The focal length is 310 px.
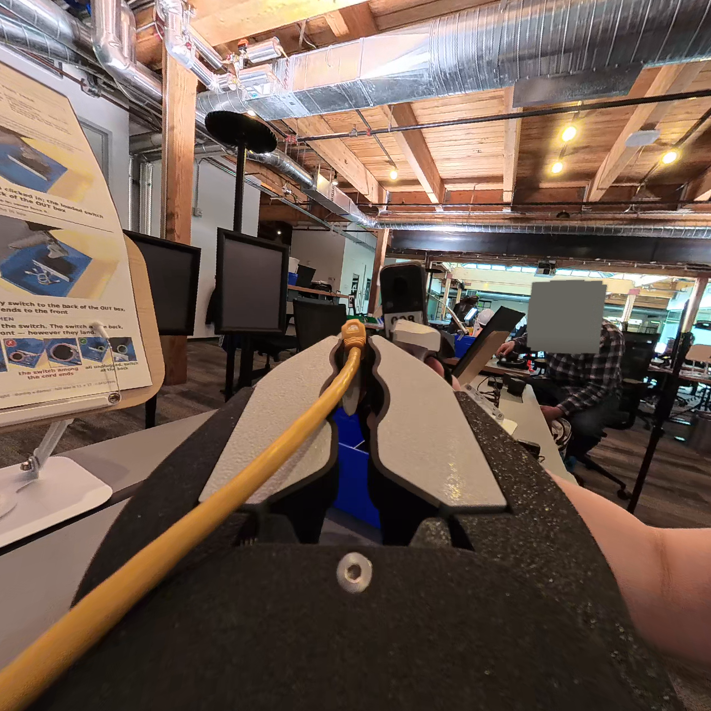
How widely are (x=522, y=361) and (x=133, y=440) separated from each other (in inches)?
82.57

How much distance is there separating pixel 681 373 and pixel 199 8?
595.8 cm

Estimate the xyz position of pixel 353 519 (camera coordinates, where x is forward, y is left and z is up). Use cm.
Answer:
(40.9, 0.2, -22.3)

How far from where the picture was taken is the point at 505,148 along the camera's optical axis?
12.523ft

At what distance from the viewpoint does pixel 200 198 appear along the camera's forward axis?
5.026 m

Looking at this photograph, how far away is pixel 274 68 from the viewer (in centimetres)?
259.1

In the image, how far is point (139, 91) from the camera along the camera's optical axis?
8.379ft

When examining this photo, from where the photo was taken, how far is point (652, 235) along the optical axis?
483.8cm

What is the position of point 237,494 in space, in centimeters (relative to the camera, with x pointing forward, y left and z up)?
(5.9, 2.3, -2.7)

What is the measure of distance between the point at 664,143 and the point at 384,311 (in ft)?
19.614

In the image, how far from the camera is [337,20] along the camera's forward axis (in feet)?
7.923

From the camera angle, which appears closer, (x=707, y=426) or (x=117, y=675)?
(x=117, y=675)

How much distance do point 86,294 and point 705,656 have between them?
68.5 cm

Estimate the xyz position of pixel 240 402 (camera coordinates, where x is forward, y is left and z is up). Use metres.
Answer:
(0.089, 0.034, -0.014)

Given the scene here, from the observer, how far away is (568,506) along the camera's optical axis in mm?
63

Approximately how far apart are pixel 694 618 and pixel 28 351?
0.643 metres

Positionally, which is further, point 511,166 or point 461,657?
point 511,166

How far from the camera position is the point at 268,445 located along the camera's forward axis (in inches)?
2.99

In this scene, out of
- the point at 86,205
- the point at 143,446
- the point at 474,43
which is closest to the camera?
the point at 86,205

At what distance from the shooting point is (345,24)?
2.438m

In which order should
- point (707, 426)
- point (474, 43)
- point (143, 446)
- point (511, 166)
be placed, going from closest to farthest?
point (143, 446) → point (474, 43) → point (707, 426) → point (511, 166)

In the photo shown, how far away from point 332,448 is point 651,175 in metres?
6.860

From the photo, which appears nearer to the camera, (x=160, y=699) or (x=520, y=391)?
(x=160, y=699)
